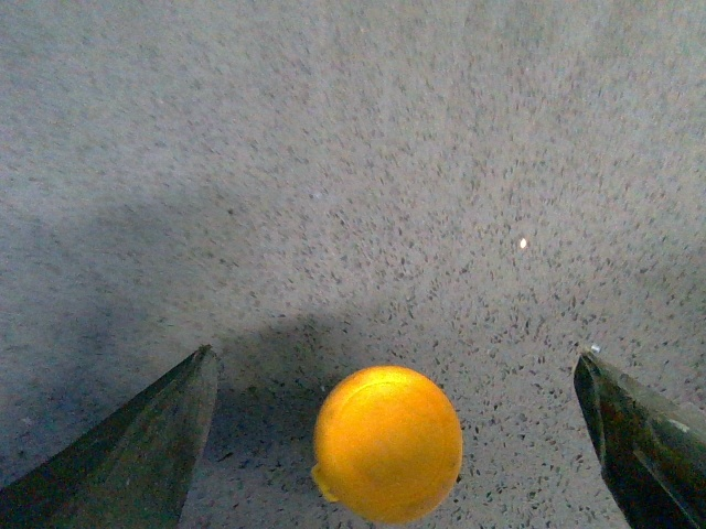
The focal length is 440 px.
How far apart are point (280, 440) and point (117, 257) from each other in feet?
0.400

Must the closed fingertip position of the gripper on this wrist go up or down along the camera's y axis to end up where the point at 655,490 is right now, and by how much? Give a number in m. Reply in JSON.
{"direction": "down", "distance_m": 0.017}

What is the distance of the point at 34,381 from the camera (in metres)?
0.189

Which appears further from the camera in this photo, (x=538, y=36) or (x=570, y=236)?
(x=538, y=36)

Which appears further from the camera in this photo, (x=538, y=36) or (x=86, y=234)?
(x=538, y=36)

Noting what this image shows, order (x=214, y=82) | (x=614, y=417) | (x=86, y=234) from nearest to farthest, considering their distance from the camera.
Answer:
(x=614, y=417) < (x=86, y=234) < (x=214, y=82)

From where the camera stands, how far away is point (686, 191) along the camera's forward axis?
0.239 m

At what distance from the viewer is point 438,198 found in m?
0.234

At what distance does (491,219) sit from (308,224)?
9.5cm

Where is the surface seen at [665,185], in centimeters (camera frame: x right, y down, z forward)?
(17.2, -4.7, 24.0)

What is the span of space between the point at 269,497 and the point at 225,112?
210 mm

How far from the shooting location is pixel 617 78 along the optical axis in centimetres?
27.9

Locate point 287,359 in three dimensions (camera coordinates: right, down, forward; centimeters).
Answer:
(-2.9, 3.9, 19.5)

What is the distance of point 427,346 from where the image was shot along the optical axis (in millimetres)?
198

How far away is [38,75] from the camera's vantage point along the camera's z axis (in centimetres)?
27.8

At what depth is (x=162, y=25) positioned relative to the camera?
30.2cm

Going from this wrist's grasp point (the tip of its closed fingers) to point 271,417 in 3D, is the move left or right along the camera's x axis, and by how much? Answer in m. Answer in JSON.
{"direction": "left", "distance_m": 0.043}

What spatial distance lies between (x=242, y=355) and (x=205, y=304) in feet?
0.102

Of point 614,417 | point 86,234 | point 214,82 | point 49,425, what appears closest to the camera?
point 614,417

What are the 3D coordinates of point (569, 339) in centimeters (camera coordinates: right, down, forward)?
(9.9, 3.2, 20.0)

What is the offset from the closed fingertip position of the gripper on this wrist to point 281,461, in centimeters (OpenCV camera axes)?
(-3.7, 5.5, 7.4)

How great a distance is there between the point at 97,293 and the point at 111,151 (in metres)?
0.090

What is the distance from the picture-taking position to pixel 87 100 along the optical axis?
26.8 cm

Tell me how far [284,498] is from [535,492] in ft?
0.324

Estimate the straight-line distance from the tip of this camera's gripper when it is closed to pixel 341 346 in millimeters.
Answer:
97

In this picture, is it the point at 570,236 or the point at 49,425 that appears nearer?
the point at 49,425

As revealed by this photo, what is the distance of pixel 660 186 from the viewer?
24.0cm
